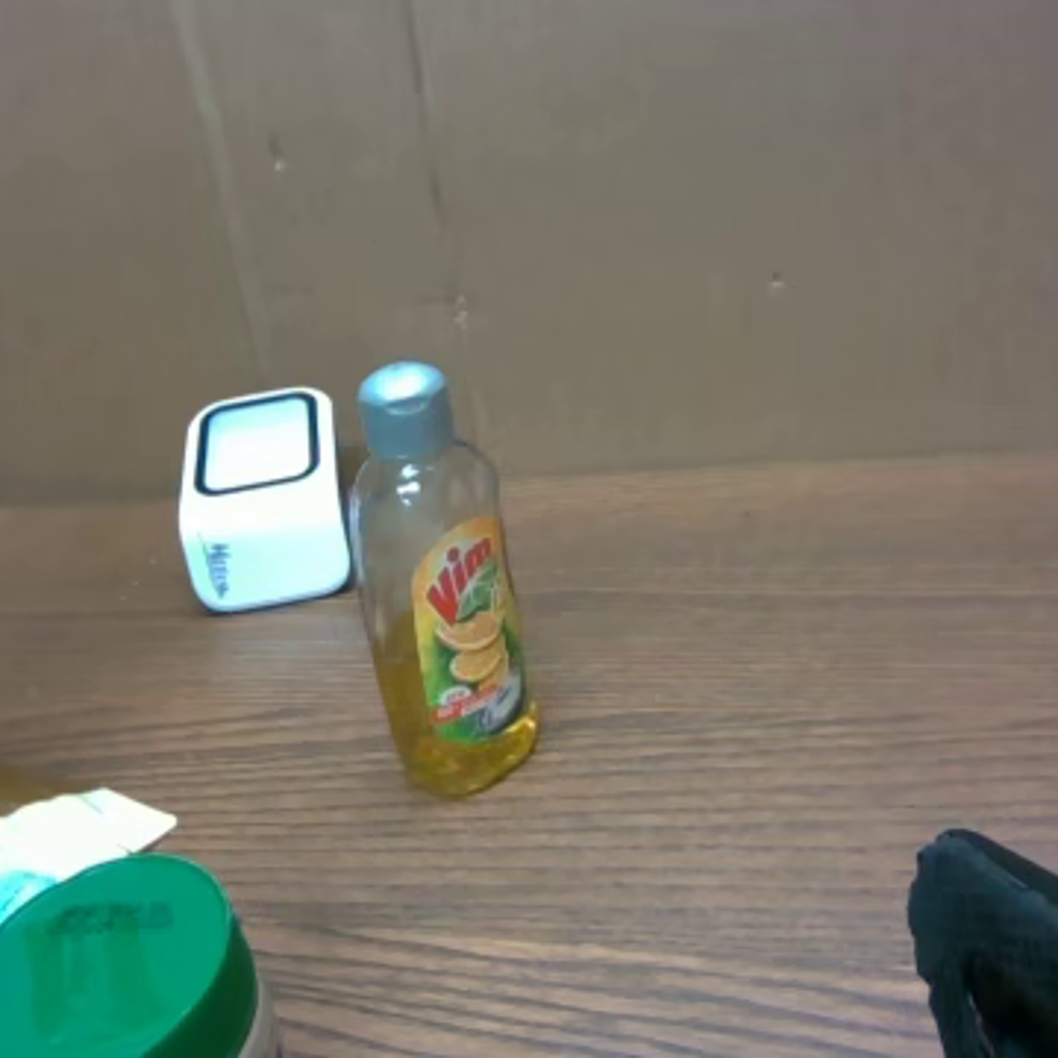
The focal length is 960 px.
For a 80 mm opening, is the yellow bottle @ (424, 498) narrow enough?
Yes.
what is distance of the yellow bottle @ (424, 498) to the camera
33.0 cm.
